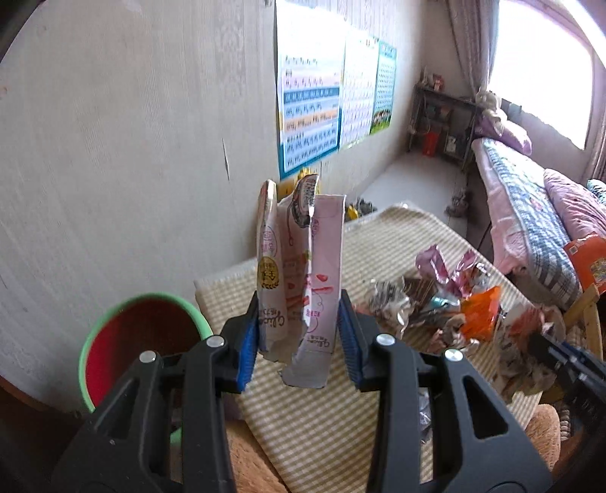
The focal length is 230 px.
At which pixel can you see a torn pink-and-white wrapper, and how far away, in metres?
(299, 266), 0.100 metres

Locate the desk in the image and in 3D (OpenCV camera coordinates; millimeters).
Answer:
[326, 425], at (29, 220, 210)

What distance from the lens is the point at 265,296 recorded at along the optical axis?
0.10 m

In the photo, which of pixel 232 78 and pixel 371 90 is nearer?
pixel 232 78

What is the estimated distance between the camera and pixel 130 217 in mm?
369

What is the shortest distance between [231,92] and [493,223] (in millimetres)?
926

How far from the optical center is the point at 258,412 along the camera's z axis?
219 millimetres

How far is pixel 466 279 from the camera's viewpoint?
31.1 cm

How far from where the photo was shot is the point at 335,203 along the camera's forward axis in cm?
11.6

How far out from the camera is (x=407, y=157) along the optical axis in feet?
6.57

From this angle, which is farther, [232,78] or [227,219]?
[227,219]

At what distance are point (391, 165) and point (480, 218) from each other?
92.5cm

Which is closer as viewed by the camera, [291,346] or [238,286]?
[291,346]

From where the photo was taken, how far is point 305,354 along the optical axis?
0.334 ft

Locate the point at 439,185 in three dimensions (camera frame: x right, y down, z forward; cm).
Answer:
(111.3, -43.0, 161.8)

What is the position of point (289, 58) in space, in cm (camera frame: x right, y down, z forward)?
(-3.5, -50.4, 51.1)

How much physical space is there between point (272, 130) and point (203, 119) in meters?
0.23

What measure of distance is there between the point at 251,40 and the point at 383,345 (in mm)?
612

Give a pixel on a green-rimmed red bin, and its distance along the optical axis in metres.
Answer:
(129, 341), 0.305 metres

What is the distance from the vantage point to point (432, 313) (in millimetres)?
284
